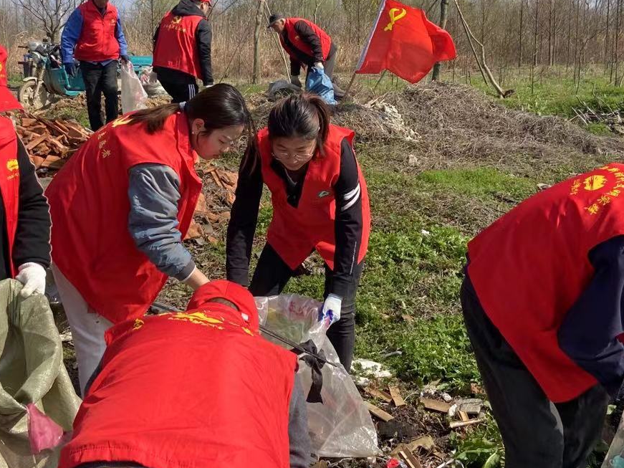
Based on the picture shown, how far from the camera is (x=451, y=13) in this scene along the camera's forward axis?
63.7 feet

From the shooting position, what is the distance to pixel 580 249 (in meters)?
2.09

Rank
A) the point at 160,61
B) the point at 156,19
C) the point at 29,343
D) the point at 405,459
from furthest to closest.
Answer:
1. the point at 156,19
2. the point at 160,61
3. the point at 405,459
4. the point at 29,343

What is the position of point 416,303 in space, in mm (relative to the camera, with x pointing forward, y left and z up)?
(4763, -676, -446)

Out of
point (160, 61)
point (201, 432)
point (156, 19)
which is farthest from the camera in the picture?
point (156, 19)

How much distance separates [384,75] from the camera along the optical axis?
51.9 ft

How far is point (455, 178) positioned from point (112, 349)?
647 centimetres

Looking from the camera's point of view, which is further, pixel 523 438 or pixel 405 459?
pixel 405 459

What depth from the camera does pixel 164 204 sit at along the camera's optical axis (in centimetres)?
258

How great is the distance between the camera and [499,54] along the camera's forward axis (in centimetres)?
1897

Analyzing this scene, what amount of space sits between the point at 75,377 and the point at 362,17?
17880mm

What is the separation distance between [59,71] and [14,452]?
9.55 metres

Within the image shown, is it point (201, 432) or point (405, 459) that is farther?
point (405, 459)

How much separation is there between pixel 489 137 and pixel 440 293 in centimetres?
601

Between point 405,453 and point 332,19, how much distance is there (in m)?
19.1

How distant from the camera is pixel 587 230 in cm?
207

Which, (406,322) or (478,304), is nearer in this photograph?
(478,304)

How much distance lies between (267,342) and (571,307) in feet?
3.17

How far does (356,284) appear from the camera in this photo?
10.5 ft

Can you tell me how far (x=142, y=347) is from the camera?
1.55 metres

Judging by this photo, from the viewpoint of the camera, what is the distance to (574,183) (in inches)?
88.8

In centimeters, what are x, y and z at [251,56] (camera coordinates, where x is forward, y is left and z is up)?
(1805, 154, 452)

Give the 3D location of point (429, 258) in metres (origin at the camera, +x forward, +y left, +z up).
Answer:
(5.40, -0.87, -0.17)
